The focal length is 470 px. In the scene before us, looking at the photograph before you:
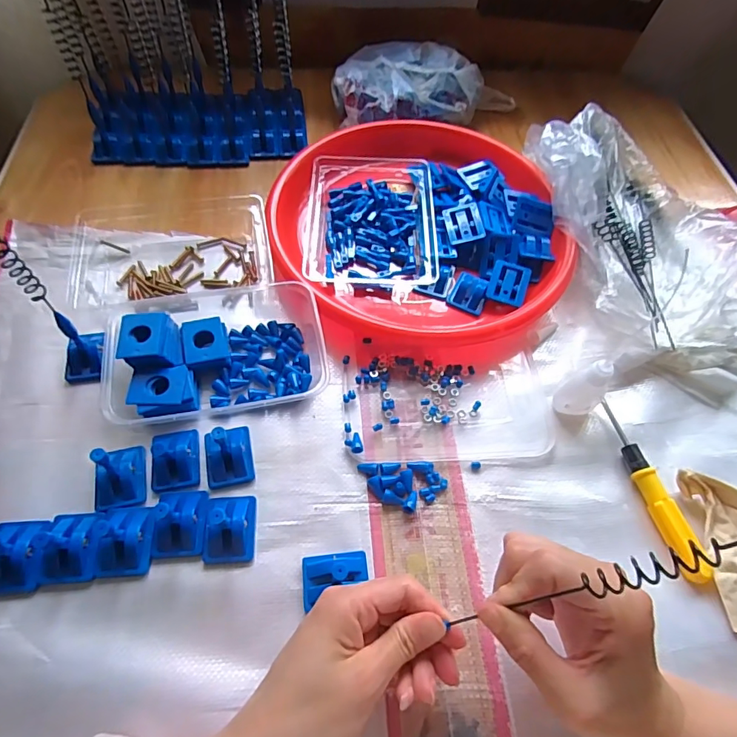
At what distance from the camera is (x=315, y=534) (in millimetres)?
336

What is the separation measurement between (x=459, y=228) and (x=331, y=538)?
31.7 cm

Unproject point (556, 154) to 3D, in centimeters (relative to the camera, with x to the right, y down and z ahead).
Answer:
(16.4, -18.7, 41.0)

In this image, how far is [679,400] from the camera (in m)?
0.408

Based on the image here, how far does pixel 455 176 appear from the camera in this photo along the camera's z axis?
51.8cm

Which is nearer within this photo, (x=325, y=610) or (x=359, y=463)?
(x=325, y=610)

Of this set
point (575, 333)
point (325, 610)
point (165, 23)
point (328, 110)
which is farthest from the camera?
point (328, 110)

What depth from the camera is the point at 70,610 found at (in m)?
0.303

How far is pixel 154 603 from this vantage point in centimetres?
30.8

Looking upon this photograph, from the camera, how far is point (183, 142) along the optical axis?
0.542m

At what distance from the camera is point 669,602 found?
0.324m

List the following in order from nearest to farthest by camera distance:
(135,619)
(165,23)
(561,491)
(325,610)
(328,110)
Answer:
(325,610), (135,619), (561,491), (165,23), (328,110)

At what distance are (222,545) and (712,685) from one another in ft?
1.088

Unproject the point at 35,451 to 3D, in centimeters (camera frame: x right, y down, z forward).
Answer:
(-24.9, 6.2, 35.1)

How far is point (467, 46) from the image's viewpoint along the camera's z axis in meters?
0.678

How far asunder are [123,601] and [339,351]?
24.1 cm

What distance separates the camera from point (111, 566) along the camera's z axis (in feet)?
1.016

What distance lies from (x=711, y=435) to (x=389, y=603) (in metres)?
0.315

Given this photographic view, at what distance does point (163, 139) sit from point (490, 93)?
1.354 feet

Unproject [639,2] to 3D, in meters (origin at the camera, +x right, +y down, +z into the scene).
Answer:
(0.357, -0.482, 0.618)

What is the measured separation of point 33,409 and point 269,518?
0.211 m

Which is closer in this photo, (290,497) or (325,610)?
(325,610)
